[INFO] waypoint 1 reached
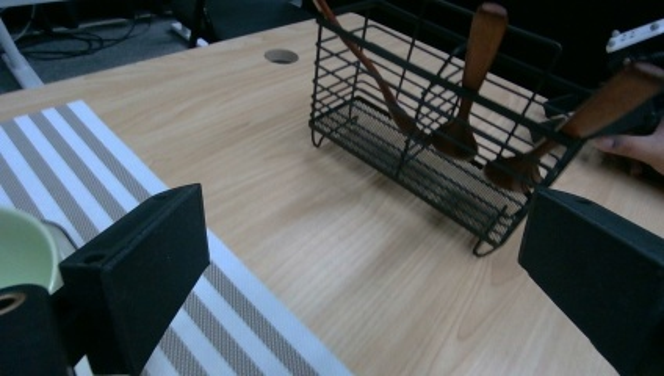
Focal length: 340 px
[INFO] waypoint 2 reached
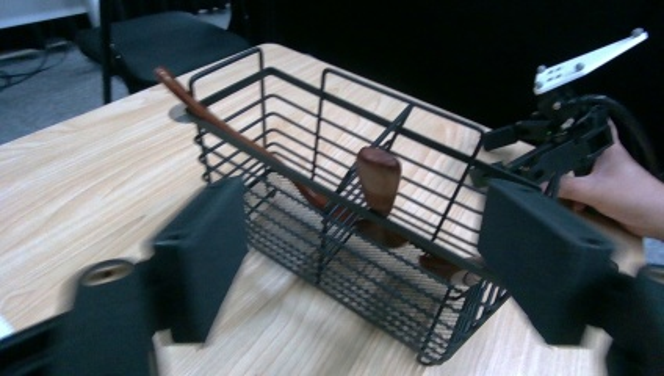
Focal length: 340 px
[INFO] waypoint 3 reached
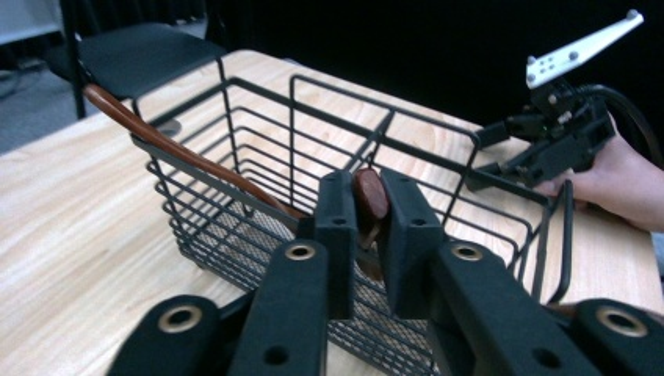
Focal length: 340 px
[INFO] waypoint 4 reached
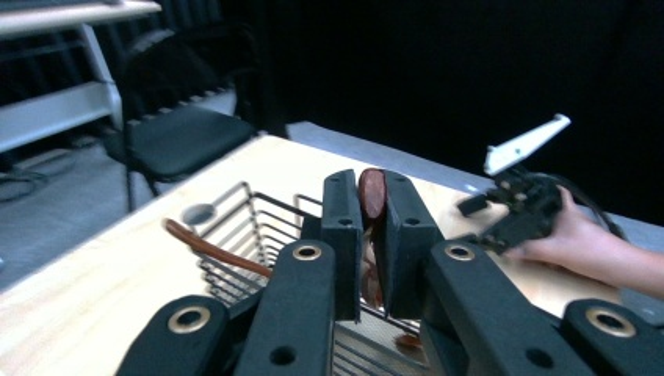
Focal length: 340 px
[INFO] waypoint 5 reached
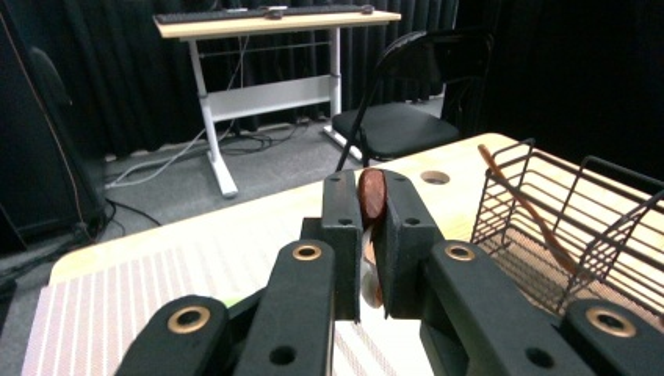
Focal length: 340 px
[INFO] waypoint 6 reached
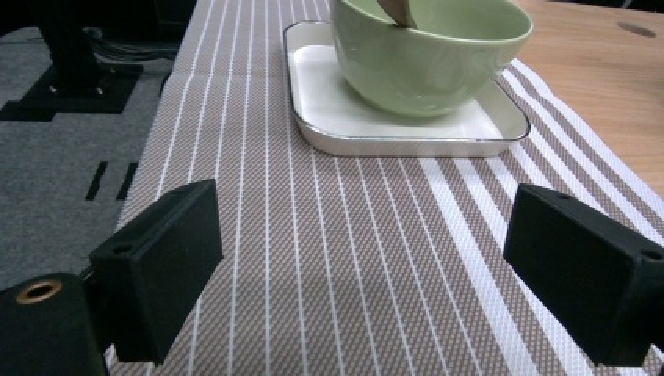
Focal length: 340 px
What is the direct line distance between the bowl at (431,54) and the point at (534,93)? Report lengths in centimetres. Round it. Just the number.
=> 17
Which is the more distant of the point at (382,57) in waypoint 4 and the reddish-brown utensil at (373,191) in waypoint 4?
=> point at (382,57) in waypoint 4
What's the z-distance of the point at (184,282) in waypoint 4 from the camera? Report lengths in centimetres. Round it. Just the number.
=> 40
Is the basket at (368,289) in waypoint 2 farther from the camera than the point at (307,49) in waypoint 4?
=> No.
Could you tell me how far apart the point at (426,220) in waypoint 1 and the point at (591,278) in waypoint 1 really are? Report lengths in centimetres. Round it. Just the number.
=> 23
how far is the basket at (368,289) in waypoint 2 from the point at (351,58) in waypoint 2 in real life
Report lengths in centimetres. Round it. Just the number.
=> 130
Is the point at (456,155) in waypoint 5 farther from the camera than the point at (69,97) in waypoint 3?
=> No.
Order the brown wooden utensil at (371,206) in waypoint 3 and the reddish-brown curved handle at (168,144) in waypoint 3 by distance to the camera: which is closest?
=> brown wooden utensil
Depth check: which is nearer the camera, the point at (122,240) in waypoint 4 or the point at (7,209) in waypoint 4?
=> point at (122,240) in waypoint 4
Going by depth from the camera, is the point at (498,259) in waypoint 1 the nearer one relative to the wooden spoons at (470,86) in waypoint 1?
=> No.
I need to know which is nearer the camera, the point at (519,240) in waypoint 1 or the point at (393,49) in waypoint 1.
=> point at (519,240) in waypoint 1
